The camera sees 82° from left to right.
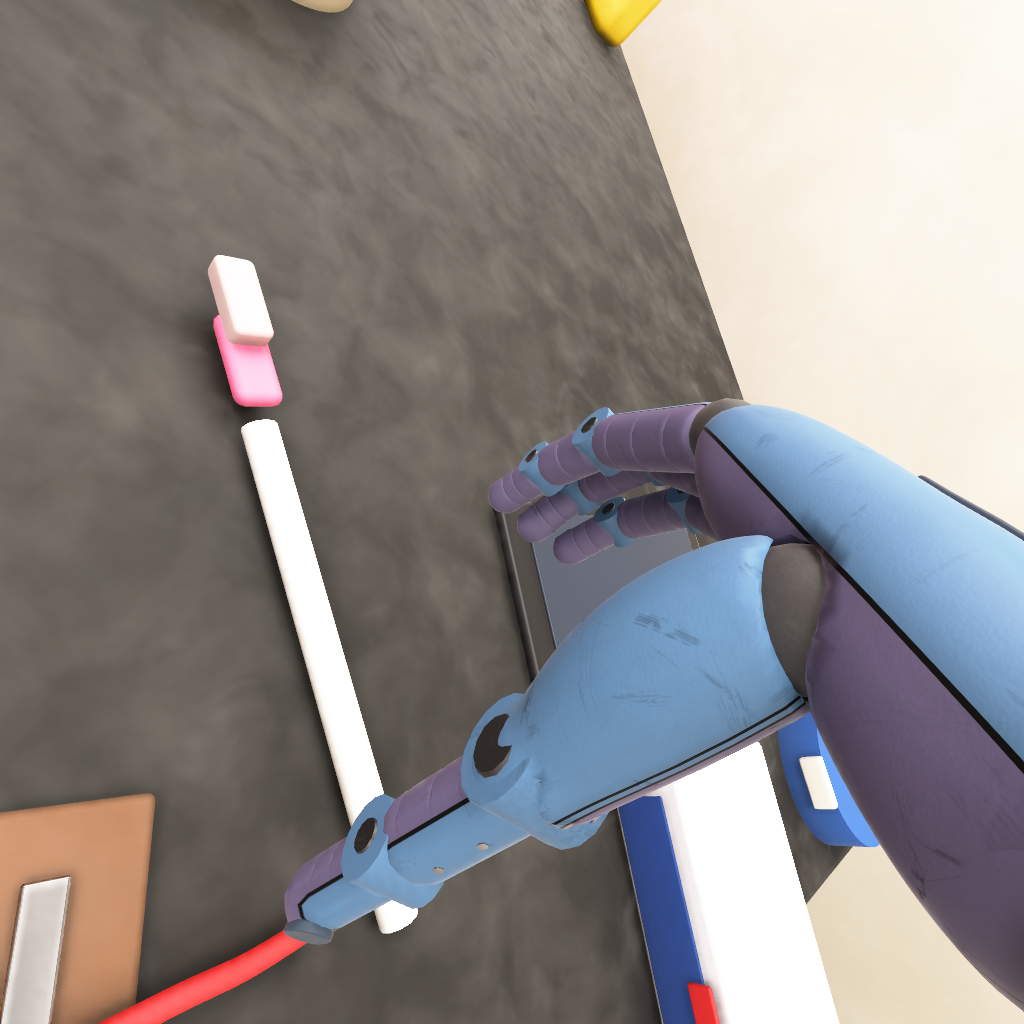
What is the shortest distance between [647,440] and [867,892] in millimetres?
1566

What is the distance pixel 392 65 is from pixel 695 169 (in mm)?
1405

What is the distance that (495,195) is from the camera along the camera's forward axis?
19.66 inches

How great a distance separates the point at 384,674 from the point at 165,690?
9.3 cm

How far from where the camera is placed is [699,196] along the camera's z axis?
158.2 centimetres

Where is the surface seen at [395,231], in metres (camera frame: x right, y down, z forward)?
(-0.078, -0.189, 0.395)

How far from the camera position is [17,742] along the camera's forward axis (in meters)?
0.19

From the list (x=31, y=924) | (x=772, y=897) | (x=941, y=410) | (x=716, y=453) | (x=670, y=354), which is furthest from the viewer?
(x=941, y=410)

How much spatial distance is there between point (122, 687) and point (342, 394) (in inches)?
6.85

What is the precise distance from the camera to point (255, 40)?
36.4cm

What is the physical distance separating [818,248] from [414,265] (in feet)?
4.33

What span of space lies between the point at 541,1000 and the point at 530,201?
0.58 m

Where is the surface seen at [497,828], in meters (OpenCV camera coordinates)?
(-0.003, 0.056, 0.105)

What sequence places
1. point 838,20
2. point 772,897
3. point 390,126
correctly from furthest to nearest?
point 838,20
point 390,126
point 772,897

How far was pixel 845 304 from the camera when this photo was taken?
1.32 metres

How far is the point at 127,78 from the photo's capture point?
0.29 m

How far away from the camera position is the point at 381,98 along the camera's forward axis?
1.424ft

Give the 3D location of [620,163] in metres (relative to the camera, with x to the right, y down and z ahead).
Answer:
(0.135, -0.435, 0.732)

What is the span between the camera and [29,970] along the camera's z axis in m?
0.17

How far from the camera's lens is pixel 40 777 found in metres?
0.19

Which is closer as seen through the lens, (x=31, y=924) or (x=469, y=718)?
(x=31, y=924)

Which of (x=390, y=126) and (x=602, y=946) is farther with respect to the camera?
(x=390, y=126)

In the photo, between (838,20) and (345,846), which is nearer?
(345,846)
